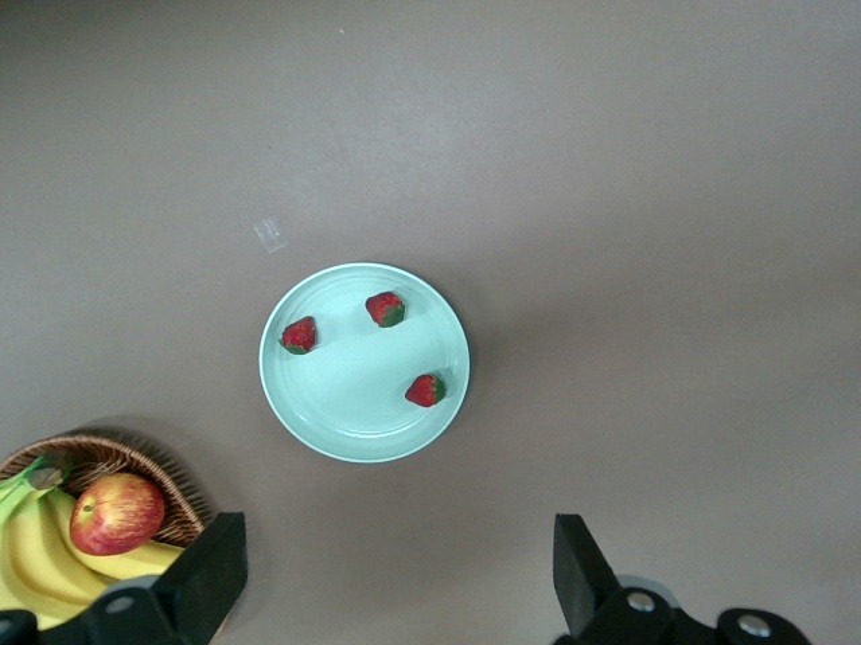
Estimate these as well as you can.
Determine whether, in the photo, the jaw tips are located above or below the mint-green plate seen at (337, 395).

below

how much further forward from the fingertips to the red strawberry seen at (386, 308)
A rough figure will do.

32 centimeters

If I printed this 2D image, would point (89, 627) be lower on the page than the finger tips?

yes

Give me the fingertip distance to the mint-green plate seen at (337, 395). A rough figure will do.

36 centimeters

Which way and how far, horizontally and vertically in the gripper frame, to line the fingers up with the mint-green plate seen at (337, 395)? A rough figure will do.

9 centimeters left and 4 centimeters down

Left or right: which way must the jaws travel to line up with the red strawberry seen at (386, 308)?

left

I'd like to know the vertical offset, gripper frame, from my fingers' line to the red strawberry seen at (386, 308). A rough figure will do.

5 centimeters up

